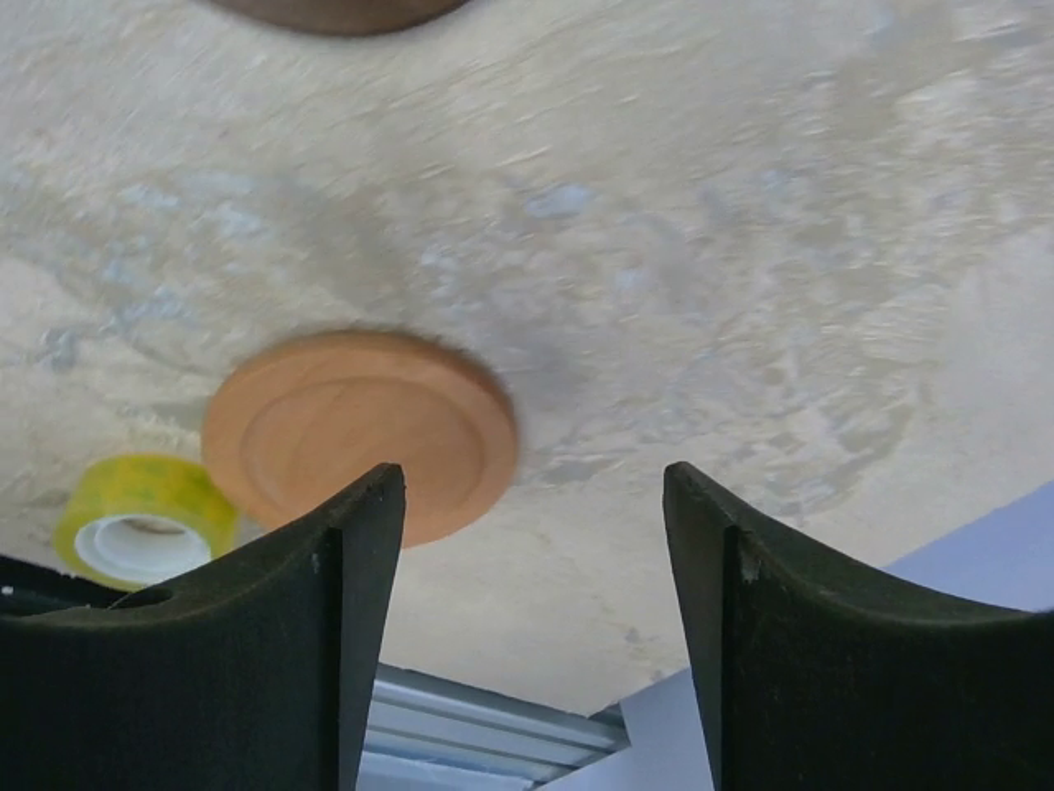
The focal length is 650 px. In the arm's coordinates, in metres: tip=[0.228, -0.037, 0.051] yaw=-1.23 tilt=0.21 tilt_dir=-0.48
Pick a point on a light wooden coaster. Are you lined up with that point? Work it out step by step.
Light wooden coaster: at (326, 407)
Where the gripper would land: (510, 356)
Error right in the picture ≈ -0.051 m
Error up in the picture ≈ -0.007 m
Picture right, in the arm's axes = (cos(yaw), sin(yaw)) = (cos(-1.23), sin(-1.23)) = (0.334, -0.942)
Picture up, in the arm's axes = (-sin(yaw), cos(yaw)) = (0.942, 0.334)
Move = error right × picture right + error up × picture up = -0.051 × (0.334, -0.942) + (-0.007) × (0.942, 0.334) = (-0.024, 0.046) m
New position = tip + move = (0.228, -0.037) + (-0.024, 0.046) = (0.204, 0.009) m
Distance to move = √((-0.024)² + 0.046²) = 0.052 m
Lined up (within 0.02 m)? 0.052 ≥ 0.02, so no
